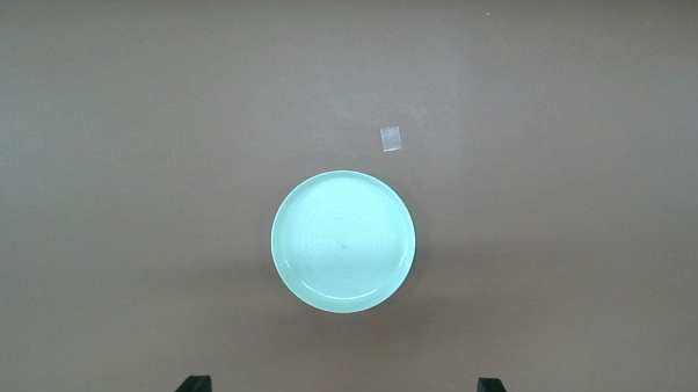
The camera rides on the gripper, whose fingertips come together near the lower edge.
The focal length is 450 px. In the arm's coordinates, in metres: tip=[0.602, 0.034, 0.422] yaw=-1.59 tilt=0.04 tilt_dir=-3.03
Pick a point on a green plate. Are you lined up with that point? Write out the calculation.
Green plate: at (343, 230)
Going straight down, the gripper lands at: (365, 224)
Gap right in the image ≈ -0.029 m
Gap up in the image ≈ -0.007 m
Image right, in the arm's axes = (cos(yaw), sin(yaw)) = (cos(-1.59), sin(-1.59)) = (-0.019, -1.000)
Image up, in the arm's axes = (-sin(yaw), cos(yaw)) = (1.000, -0.019)
Move = gap right * image right + gap up * image up = -0.029 * (-0.019, -1.000) + (-0.007) * (1.000, -0.019) = (-0.006, 0.029) m
New position = tip + move = (0.602, 0.034) + (-0.006, 0.029) = (0.596, 0.063) m
Length of the move = sqrt((-0.006)^2 + 0.029^2) = 0.030 m
Lined up (within 0.02 m)? 0.030 >= 0.02, so no
